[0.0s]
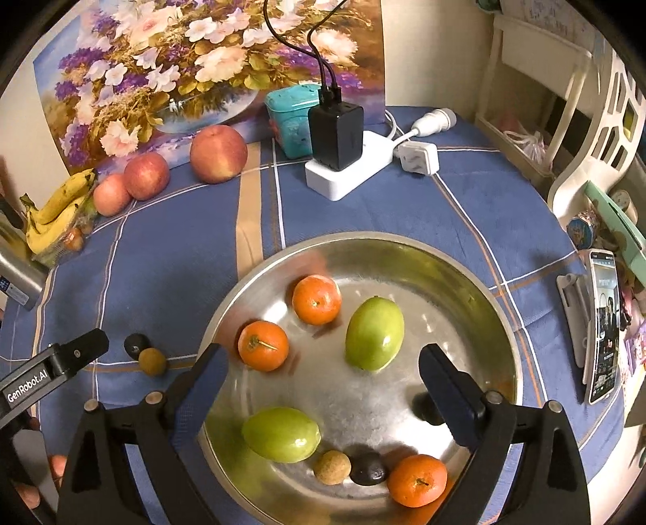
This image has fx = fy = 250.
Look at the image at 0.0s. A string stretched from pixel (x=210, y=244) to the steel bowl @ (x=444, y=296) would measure 22.6 cm.
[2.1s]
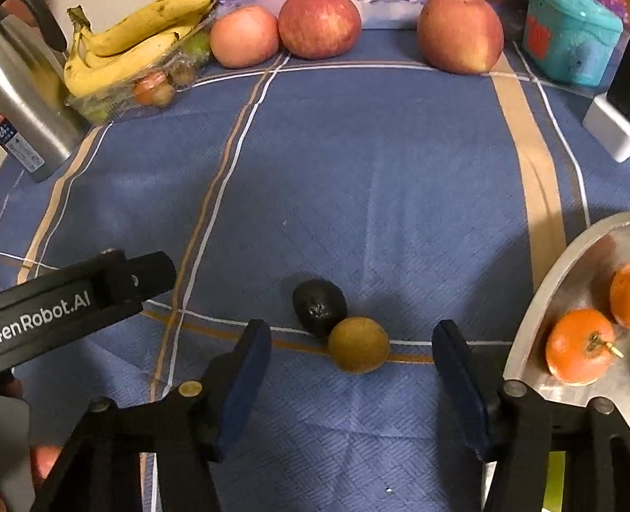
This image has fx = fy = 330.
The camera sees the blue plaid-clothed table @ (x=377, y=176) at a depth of 18.7 cm.
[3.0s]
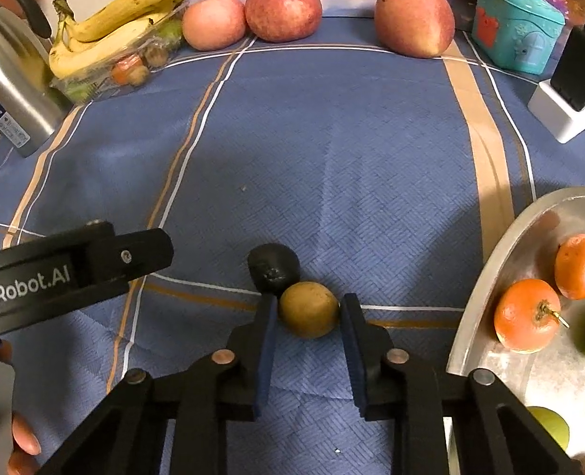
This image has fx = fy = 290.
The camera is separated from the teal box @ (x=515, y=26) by 14.8 cm.
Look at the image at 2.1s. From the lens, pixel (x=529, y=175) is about 16.2 cm away.
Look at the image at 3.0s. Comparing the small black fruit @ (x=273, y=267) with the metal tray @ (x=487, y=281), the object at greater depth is the small black fruit.
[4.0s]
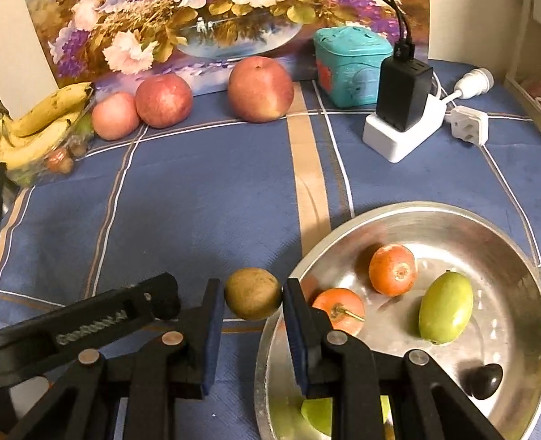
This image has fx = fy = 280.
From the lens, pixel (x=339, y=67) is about 26.3 cm away.
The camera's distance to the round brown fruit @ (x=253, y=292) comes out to 11.7 cm.
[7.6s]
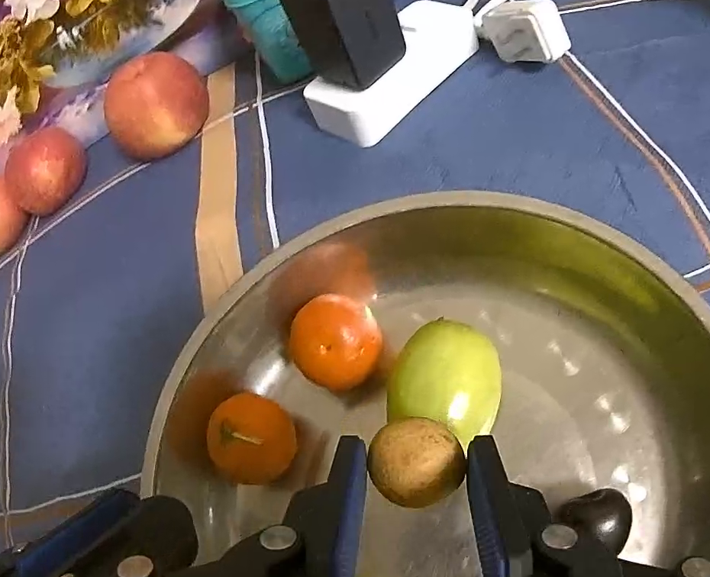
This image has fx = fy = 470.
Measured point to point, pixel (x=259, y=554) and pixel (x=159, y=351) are 18.0 cm apart.
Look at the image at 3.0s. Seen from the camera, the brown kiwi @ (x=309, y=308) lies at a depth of 11.9 cm.
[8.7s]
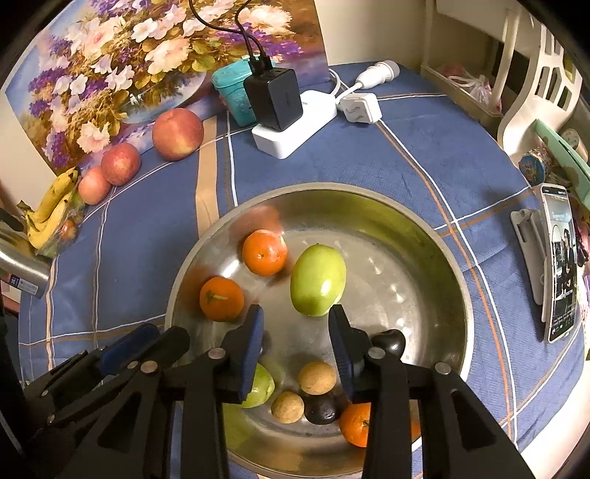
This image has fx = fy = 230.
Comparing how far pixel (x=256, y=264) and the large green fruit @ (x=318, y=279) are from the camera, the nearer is the large green fruit @ (x=318, y=279).
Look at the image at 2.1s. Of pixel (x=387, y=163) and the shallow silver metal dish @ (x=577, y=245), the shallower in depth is the shallow silver metal dish @ (x=577, y=245).
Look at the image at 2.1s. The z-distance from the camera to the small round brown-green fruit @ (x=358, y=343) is 13.1 cm.
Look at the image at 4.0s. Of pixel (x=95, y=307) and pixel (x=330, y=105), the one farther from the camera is pixel (x=330, y=105).
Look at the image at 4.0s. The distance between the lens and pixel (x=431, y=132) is 26.8 cm.
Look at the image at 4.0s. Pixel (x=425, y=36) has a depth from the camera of 28.7 cm.
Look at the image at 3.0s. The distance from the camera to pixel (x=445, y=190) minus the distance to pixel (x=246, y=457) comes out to 3.7 cm.
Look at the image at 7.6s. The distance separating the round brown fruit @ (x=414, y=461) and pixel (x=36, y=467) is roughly 25.5 cm.
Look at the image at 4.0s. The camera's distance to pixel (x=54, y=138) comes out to 27.7 cm.
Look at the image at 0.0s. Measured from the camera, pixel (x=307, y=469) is 13.8 cm away.
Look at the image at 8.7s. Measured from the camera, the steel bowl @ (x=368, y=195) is 17.1 cm away.
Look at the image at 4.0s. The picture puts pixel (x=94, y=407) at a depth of 4.7 cm.
